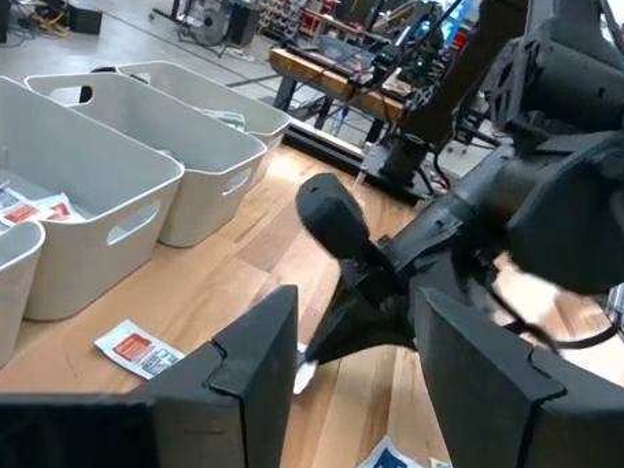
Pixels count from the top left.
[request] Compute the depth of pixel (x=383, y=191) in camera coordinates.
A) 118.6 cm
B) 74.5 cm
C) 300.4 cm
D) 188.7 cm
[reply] B)
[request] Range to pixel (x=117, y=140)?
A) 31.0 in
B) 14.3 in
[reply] B)
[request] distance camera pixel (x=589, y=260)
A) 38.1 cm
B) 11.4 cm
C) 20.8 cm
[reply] C)
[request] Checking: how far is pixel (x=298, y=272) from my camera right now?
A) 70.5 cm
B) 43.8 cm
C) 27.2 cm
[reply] B)
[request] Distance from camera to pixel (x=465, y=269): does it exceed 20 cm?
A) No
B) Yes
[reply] B)
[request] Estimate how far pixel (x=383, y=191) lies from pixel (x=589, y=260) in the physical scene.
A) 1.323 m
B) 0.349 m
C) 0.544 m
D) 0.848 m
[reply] C)
